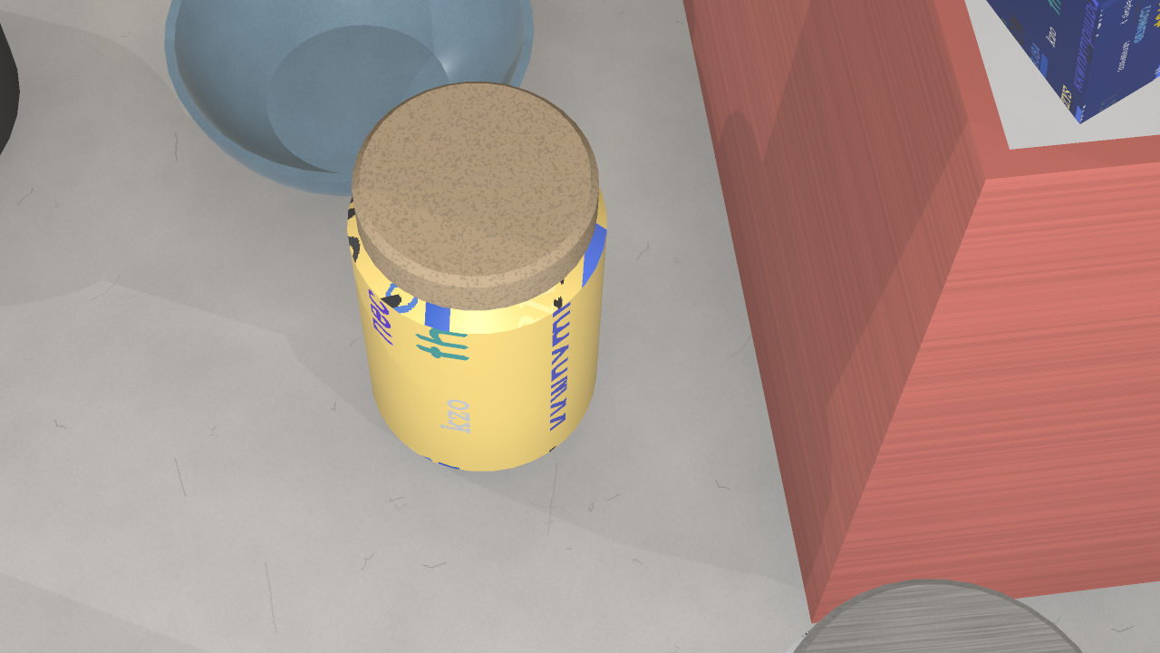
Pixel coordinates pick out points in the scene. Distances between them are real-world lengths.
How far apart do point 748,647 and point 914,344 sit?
0.158m

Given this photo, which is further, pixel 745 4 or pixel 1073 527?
pixel 745 4

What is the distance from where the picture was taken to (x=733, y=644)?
503 mm

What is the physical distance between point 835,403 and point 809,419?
3.2 cm

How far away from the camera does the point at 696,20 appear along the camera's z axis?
590mm

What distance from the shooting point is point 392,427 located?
20.57 inches

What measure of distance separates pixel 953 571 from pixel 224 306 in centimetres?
22.8

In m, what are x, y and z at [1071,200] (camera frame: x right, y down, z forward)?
(0.087, -0.022, 0.325)

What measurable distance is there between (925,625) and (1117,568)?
14.8 cm

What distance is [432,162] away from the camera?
0.450 meters

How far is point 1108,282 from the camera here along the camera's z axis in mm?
354

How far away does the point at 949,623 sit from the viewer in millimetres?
375

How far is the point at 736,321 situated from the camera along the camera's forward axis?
1.814ft

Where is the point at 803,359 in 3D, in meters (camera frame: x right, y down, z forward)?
(0.059, 0.009, 0.481)

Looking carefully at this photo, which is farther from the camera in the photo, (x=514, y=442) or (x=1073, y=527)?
(x=514, y=442)

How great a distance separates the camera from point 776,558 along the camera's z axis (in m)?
0.516

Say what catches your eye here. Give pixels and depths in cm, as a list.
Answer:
- jar (478, 272): 43.5 cm

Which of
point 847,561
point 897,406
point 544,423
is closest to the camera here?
point 897,406
